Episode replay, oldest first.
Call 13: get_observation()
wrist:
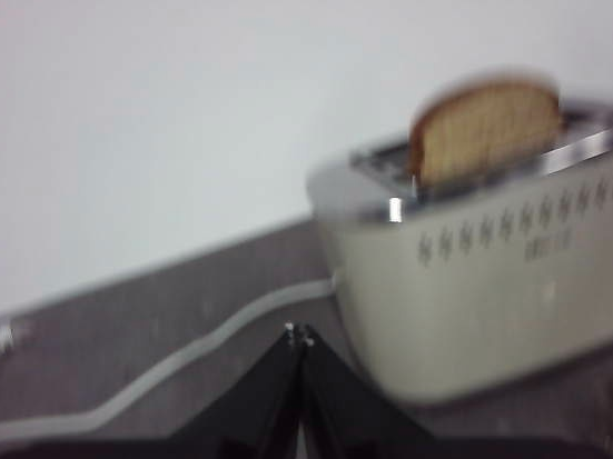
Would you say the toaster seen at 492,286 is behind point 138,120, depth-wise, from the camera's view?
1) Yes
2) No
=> 2) No
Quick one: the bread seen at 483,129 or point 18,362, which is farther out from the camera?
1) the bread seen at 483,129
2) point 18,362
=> 2) point 18,362
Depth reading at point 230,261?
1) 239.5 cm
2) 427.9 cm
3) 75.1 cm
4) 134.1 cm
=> 3) 75.1 cm
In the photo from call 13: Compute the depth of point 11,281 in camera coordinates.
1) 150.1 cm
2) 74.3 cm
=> 2) 74.3 cm
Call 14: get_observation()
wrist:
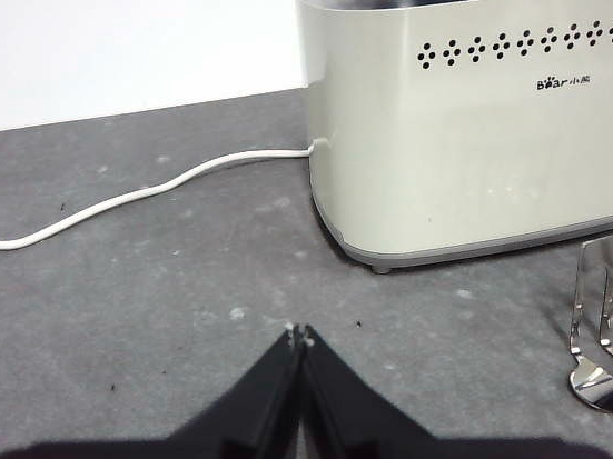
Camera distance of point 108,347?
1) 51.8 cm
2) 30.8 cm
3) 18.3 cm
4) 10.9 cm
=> 2) 30.8 cm
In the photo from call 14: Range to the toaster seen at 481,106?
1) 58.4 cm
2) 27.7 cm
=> 2) 27.7 cm
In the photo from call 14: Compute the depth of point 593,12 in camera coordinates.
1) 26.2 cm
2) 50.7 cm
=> 1) 26.2 cm
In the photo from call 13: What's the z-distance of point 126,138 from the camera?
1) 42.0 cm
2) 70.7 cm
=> 2) 70.7 cm
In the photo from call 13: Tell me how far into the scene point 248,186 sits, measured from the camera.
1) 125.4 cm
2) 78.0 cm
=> 2) 78.0 cm
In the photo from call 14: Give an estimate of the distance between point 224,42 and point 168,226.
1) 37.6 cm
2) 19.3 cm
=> 1) 37.6 cm
